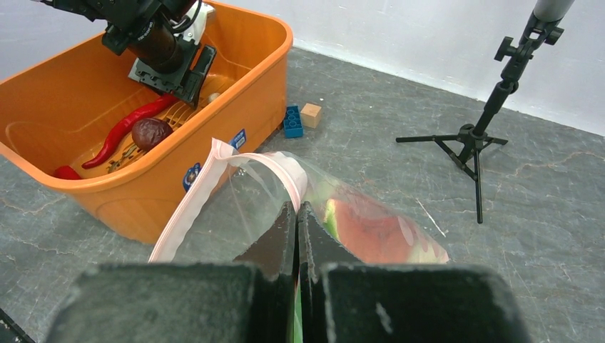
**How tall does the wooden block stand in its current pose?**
The wooden block rises 3.0 centimeters from the floor.

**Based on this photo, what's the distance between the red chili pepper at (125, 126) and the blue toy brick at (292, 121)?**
The red chili pepper at (125, 126) and the blue toy brick at (292, 121) sit about 28.4 centimeters from each other.

